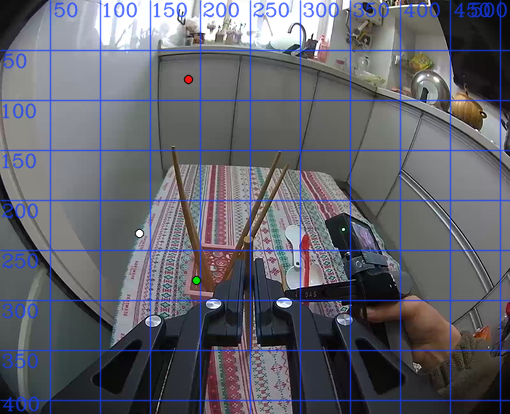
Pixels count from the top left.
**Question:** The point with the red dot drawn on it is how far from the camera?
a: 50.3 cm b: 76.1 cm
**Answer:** b

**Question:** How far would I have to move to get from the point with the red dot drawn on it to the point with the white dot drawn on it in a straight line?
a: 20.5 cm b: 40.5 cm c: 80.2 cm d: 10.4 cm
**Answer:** c

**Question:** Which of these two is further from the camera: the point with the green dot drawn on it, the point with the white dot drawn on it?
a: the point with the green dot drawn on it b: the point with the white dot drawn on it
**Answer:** b

